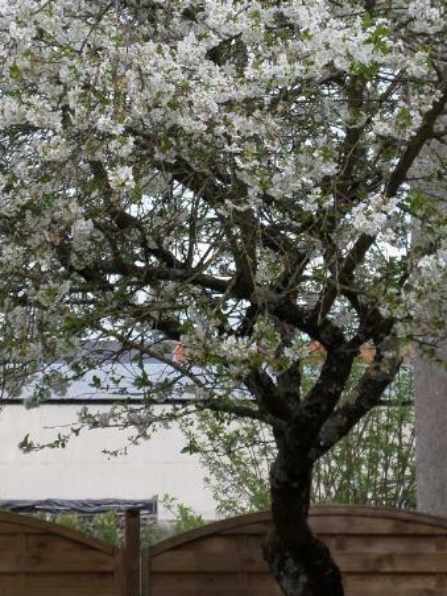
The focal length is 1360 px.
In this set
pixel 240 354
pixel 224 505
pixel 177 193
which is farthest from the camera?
pixel 224 505

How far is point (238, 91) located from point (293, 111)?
60 centimetres

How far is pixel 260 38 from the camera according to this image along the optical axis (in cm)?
408

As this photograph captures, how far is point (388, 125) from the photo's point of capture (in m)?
4.06

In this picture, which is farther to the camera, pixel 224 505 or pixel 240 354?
pixel 224 505

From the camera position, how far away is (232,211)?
451 cm

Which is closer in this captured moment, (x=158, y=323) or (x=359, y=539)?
(x=158, y=323)

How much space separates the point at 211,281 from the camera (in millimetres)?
4913

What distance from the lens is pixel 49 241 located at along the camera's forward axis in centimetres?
443

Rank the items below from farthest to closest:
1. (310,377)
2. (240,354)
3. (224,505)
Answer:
(224,505), (310,377), (240,354)

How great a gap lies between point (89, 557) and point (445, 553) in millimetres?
1499

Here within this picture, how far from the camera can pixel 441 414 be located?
9229 millimetres

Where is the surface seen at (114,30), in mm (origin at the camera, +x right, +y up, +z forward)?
(-343, 840, 4239)

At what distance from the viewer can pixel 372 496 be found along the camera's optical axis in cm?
1313

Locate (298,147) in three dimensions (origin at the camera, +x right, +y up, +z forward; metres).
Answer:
(0.24, 0.48, 4.32)

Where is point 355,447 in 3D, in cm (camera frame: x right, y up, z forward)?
(122, -138, 1292)

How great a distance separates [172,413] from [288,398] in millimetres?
500

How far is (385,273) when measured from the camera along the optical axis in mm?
4619

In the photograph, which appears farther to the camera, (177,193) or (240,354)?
(177,193)

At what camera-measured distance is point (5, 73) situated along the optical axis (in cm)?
413

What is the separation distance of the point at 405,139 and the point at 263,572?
2296mm

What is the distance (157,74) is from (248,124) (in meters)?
0.30

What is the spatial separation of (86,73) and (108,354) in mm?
1441
